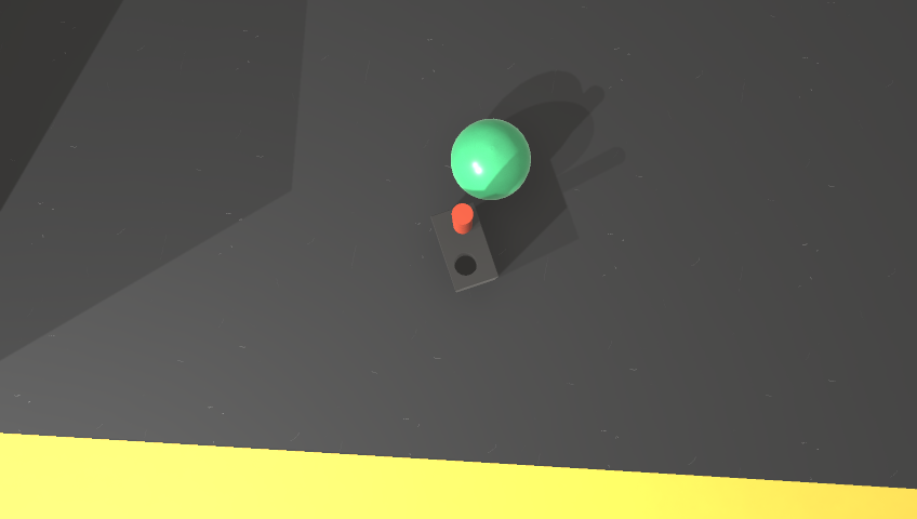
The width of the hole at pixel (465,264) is 18 millimeters.
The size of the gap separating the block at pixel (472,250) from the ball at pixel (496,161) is 10 millimeters.
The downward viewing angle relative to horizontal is 85°.
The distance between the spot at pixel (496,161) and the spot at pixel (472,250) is 71 millimeters.
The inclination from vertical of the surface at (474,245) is 90°.
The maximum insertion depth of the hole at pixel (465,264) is 25 millimeters.
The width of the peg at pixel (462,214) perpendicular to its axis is 15 millimeters.
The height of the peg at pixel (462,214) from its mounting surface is 48 millimeters.
